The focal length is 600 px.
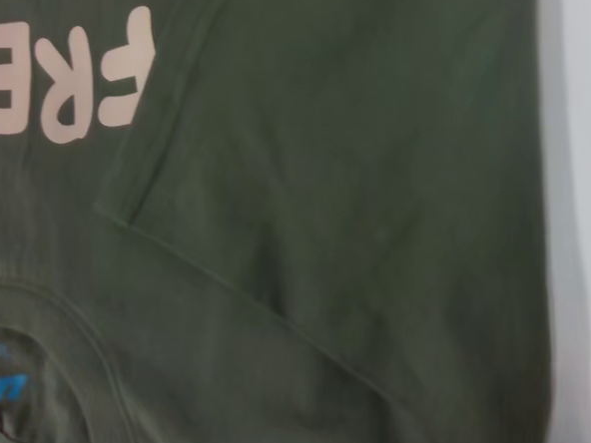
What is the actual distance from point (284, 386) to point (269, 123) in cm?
9.9

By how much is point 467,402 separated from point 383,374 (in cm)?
2.8

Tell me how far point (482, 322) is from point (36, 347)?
199 mm

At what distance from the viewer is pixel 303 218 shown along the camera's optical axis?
0.727ft

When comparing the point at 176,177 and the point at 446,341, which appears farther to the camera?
the point at 176,177

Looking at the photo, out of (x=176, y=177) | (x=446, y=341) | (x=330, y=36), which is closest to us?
(x=446, y=341)

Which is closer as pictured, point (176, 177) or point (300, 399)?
point (300, 399)

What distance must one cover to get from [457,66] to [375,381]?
0.109 metres

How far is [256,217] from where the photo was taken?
231 mm

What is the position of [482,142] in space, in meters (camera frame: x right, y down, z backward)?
(0.060, -0.026, -0.195)

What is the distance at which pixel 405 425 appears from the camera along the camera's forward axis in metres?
0.200

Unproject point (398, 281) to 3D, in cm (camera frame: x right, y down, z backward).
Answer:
(3.5, 2.0, -20.4)

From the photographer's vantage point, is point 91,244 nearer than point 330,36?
No

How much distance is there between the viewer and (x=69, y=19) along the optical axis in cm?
28.3

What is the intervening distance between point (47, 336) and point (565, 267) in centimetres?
21.7

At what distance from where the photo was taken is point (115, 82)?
10.55 inches

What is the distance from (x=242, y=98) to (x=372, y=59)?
0.055 metres

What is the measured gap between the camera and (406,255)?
0.203m

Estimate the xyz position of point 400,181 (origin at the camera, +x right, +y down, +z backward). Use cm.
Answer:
(3.6, -1.4, -20.6)

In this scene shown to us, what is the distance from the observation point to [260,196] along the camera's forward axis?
231 mm

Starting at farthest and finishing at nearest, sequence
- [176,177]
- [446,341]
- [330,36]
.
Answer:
[176,177]
[330,36]
[446,341]

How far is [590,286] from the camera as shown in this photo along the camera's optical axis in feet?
0.591

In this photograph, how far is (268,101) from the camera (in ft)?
0.761
